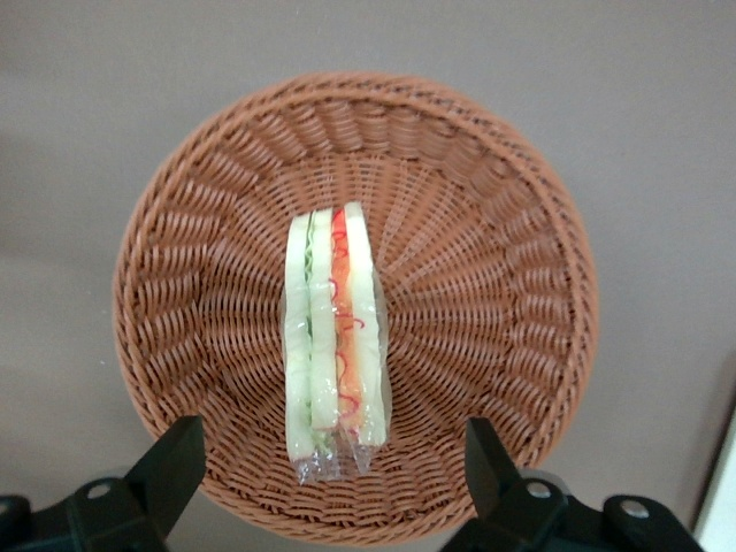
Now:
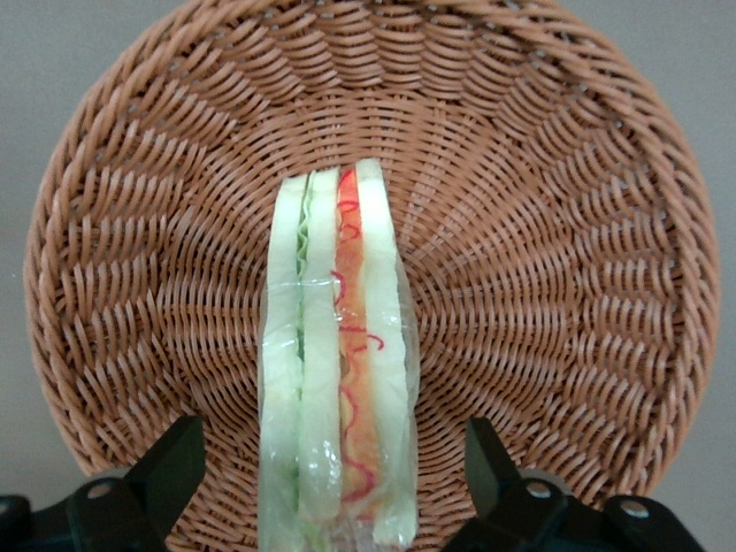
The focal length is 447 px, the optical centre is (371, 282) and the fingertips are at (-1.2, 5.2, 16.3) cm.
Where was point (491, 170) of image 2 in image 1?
[441, 207]
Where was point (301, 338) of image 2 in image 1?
[310, 322]
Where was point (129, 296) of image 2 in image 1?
[180, 304]
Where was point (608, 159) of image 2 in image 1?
[518, 199]
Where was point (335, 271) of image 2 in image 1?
[331, 279]
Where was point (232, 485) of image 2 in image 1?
[256, 448]
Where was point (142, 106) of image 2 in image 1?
[197, 171]
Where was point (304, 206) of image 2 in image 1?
[308, 236]
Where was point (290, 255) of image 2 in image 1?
[300, 269]
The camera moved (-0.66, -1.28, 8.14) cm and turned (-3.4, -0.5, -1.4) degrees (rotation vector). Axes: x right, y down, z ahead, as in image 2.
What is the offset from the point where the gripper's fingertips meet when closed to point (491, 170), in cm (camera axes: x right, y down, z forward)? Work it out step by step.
In image 1: (441, 207)
Lens distortion: small
Without the rotation = (441, 207) rotated by (3.4, 0.5, 1.4) degrees = (448, 181)
Disparity in x = 448 - 491 = -43 px
Pixels from centre = 448 - 371 = 77 px
Depth = (focal length * move right - pixels from centre * move ahead) / disparity = (447 * (-0.66) - 77 * 8.14) / (-43) = (-295.02 - 626.78) / (-43) = -921.8 / (-43) = 21.4 cm
Right of the camera = (x - centre x) * depth / focal length = (491 - 371) * 21.4 / 447 = 5.7 cm
Down from the camera = (y - centre y) * depth / focal length = (170 - 282) * 21.4 / 447 = -5.4 cm
From the fingertips = (right, down, depth) - fingertips = (5.7, -5.4, 21.4) - (-1.2, 5.2, 16.3) = (6.9, -10.6, 5.1) cm
Would the fingertips close on that exact spot? no
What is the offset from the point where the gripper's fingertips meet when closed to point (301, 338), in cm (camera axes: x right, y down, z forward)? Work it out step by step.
In image 1: (310, 322)
Lens distortion: small
Without the rotation = (310, 322) rotated by (3.4, 0.5, 1.4) degrees = (314, 294)
Disparity in y = 294 - 338 = -44 px
Pixels from centre = 294 - 282 = 12 px
Depth = (focal length * move down - pixels from centre * move ahead) / disparity = (447 * (-1.28) - 12 * 8.14) / (-44) = (-572.16 - 97.68) / (-44) = -669.84 / (-44) = 15.2 cm
Right of the camera = (x - centre x) * depth / focal length = (301 - 371) * 15.2 / 447 = -2.4 cm
Down from the camera = (y - centre y) * depth / focal length = (338 - 282) * 15.2 / 447 = 1.9 cm
From the fingertips = (right, down, depth) - fingertips = (-2.4, 1.9, 15.2) - (-1.2, 5.2, 16.3) = (-1.2, -3.3, -1.1) cm
Would the fingertips close on that exact spot? no
